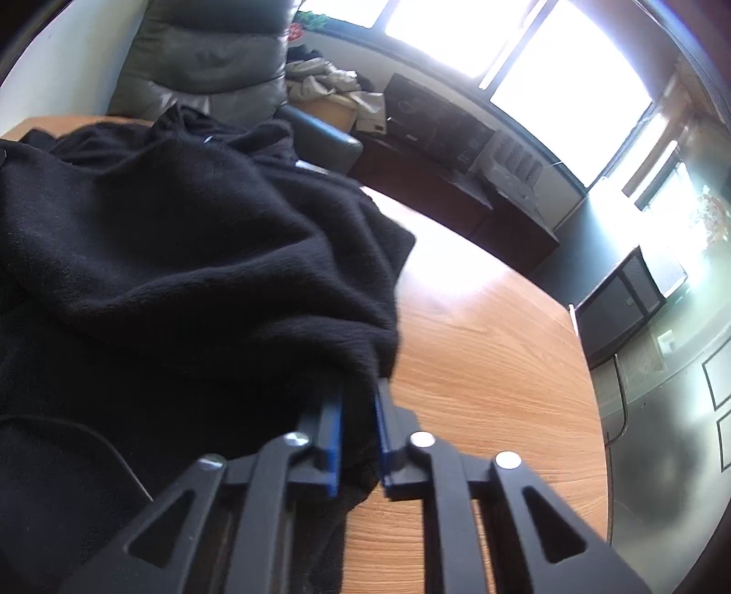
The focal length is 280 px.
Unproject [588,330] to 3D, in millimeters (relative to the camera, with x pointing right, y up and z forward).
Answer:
(1015, -75, 927)

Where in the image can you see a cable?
[622, 402]

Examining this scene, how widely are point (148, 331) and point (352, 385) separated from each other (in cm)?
10.3

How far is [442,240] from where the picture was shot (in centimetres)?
35.1

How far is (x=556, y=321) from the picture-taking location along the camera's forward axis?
397mm

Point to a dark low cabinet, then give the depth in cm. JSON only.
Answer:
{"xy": [457, 183], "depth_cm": 113.9}

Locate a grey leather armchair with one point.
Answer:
(206,60)

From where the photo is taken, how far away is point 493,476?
0.063 meters

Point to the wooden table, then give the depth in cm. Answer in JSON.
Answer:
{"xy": [480, 366], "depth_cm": 24.2}

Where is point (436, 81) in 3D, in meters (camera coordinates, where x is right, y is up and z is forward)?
(0.452, 1.307, 1.156)

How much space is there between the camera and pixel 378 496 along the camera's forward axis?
0.143m

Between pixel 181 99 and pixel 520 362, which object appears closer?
pixel 520 362

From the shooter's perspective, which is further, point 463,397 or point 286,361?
point 463,397

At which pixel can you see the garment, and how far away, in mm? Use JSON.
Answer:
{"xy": [183, 256], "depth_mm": 148}

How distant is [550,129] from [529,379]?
6.094 ft

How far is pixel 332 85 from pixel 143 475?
1331mm

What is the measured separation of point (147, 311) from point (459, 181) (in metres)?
1.364

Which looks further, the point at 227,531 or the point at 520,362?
the point at 520,362

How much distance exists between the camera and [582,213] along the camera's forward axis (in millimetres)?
1373

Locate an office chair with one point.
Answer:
[626, 297]

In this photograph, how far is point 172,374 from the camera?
12.7cm

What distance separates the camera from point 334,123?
1010 millimetres

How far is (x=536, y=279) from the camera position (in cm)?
163.3
